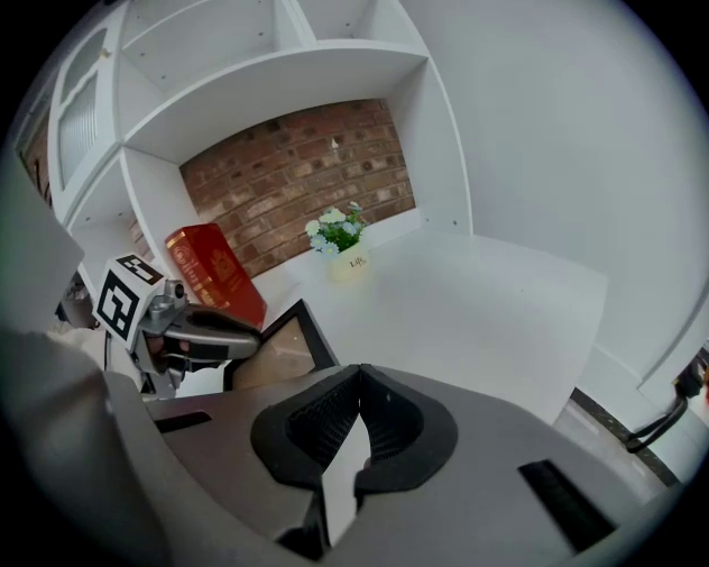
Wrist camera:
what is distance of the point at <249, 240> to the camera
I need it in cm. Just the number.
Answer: 51.9
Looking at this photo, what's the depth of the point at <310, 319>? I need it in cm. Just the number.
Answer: 17.5
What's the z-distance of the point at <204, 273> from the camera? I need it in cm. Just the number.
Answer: 25.8
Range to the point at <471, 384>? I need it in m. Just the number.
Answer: 0.141
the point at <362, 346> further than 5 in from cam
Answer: yes
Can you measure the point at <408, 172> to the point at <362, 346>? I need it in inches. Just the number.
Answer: 23.8
